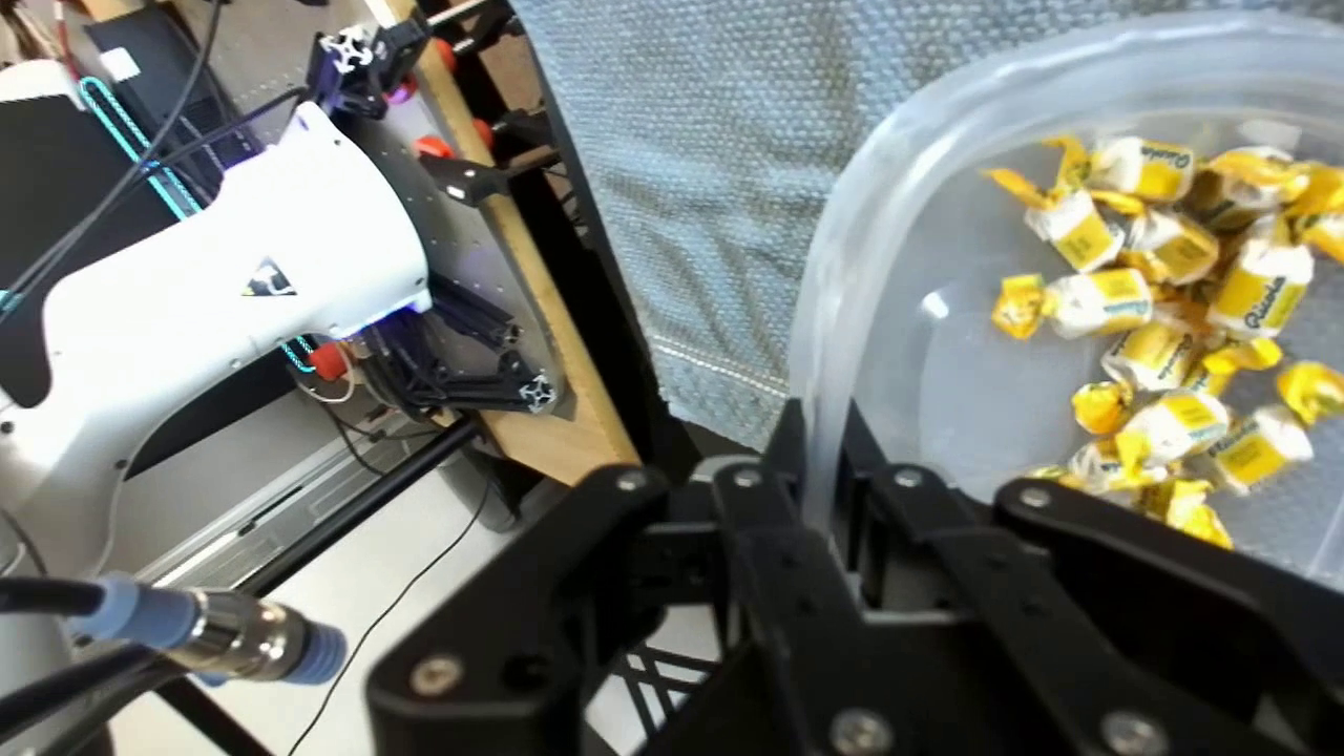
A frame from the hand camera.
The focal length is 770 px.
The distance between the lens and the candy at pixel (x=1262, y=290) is 190 mm.
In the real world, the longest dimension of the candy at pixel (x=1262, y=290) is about 28 mm.
